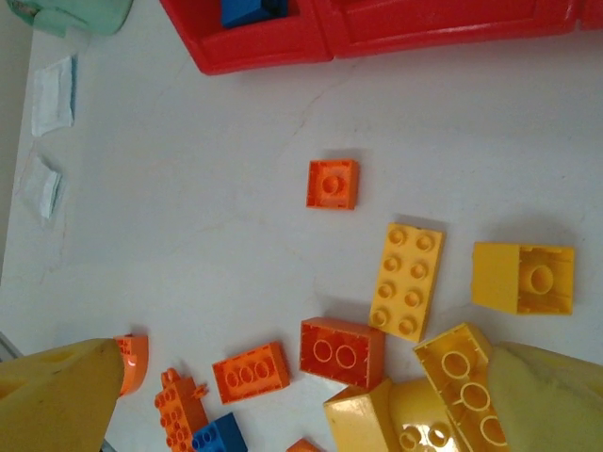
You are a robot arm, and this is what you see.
1. Guess how far the single orange square seen at (x=332, y=184) is from the lens. Measure in centimetres.
24 cm.
2. i need the depth for the spot at pixel (x=181, y=423)
Measure in centimetres.
30 cm.
3. Is the spot at pixel (x=315, y=115) nearer the camera than the spot at pixel (x=592, y=243) is?
No.
4. From this vantage point, how far off is the spot at pixel (x=271, y=320) in centimetres?
27 cm.
